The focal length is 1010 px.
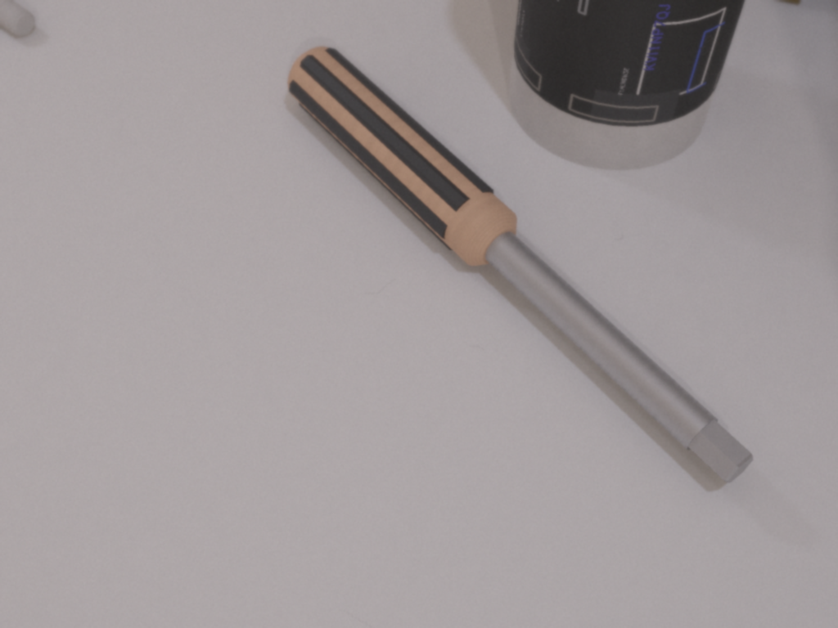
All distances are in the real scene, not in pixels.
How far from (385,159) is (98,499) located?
10.0 centimetres

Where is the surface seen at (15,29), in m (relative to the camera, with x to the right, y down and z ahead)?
(-0.111, -0.079, 0.279)

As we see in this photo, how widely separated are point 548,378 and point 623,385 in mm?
18

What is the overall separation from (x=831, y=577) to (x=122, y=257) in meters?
0.17

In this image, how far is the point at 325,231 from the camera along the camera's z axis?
242mm

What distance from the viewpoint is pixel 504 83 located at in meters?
0.27

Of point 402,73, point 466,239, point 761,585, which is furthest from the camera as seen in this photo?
point 402,73

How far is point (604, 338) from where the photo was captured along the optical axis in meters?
0.21

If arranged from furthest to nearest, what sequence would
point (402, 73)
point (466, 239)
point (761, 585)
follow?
1. point (402, 73)
2. point (466, 239)
3. point (761, 585)

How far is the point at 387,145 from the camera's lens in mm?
238

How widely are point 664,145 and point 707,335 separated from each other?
5.4 cm

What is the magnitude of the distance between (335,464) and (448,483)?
2.3cm

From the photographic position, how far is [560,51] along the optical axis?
23.4cm

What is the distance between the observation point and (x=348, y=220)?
0.24 m

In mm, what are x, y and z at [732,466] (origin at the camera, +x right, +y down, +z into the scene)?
(60, 29, 194)

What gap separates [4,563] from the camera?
19.2 centimetres

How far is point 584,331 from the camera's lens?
0.695 ft

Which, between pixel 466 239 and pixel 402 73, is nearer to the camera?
pixel 466 239

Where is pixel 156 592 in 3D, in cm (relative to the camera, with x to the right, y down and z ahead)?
(-4.9, 5.2, 18.9)

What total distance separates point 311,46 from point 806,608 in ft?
0.62

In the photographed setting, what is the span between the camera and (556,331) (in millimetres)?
226

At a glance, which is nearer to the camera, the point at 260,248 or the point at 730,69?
the point at 260,248
